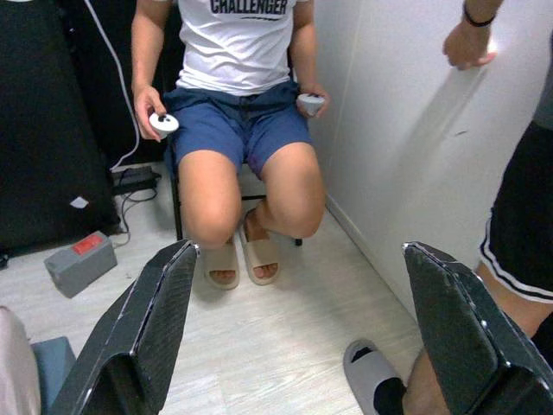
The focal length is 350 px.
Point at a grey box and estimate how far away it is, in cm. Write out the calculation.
Pixel: (79, 262)
Edges: (71, 244), (94, 281)
Span in pixels = sqrt((94 - 71)^2 + (281 - 244)^2) = 44 px
Physical span: about 13.4 cm
Distance from the camera = focal length * physical span / span in pixels = 350 * 13.4 / 44 = 106.6 cm
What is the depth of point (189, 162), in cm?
80.3
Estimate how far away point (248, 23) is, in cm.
84.1
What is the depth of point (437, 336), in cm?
9.0
